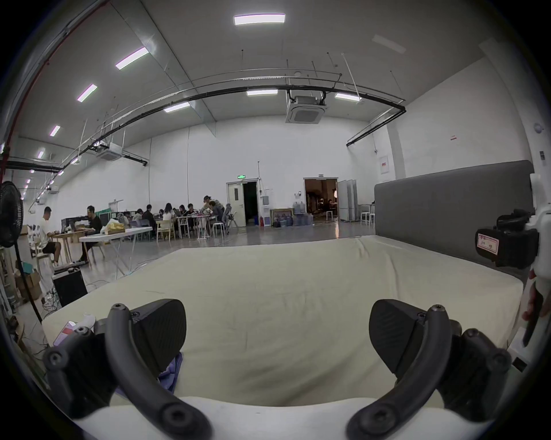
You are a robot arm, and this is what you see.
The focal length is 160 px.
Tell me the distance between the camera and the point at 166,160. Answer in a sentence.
Along the camera's viewing axis, the point at 166,160 is 6.76 meters out.
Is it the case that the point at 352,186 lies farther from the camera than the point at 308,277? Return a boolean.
true
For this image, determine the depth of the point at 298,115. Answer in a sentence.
The distance between the lens and the point at 298,115 is 3.85 meters.
